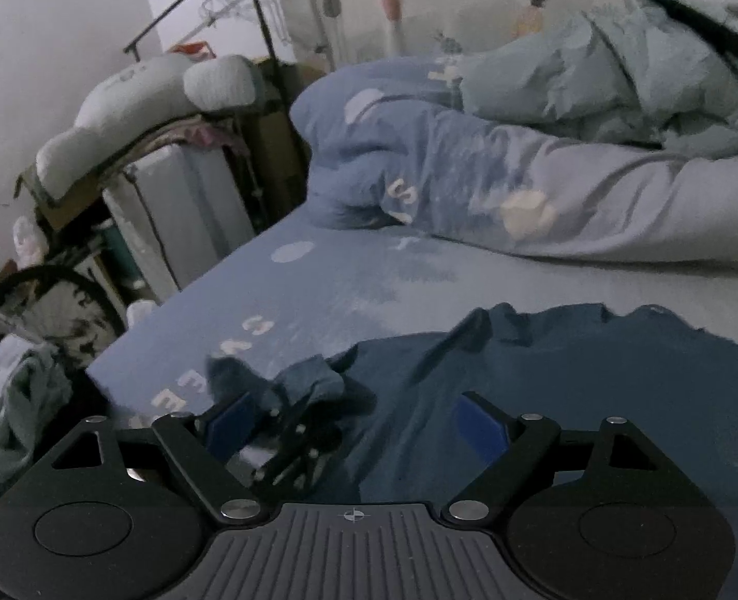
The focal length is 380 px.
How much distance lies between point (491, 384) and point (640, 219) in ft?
0.999

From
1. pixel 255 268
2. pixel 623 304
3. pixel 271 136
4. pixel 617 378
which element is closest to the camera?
pixel 617 378

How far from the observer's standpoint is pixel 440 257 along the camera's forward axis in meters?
0.600

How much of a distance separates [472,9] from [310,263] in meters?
0.856

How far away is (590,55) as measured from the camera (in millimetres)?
424

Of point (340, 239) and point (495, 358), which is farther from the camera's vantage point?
point (340, 239)

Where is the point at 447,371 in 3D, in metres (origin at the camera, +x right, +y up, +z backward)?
(0.074, -0.067, -0.358)

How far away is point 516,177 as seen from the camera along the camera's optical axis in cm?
50.6

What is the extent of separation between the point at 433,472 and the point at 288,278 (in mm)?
474

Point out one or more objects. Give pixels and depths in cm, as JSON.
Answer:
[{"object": "white box", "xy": [179, 205], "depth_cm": 97.9}, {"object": "light blue bed sheet", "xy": [339, 272], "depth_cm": 64.0}, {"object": "bicycle wheel", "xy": [49, 308], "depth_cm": 103.4}, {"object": "dark blue long-sleeved shirt", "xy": [593, 370], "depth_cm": 30.0}, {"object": "rumpled blue duvet", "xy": [541, 174], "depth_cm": 48.5}, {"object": "clothes rack", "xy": [263, 22], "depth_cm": 99.8}]

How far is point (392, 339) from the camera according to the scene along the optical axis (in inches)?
16.86

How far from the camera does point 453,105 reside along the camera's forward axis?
59.6cm

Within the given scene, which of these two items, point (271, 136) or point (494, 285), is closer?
point (494, 285)

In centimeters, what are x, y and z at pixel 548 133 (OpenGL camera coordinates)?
(28.4, 26.1, -52.8)

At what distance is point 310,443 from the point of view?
13.12 inches

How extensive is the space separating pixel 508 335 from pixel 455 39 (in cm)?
94.2

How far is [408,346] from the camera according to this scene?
0.410 meters

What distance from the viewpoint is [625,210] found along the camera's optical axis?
41.6 cm
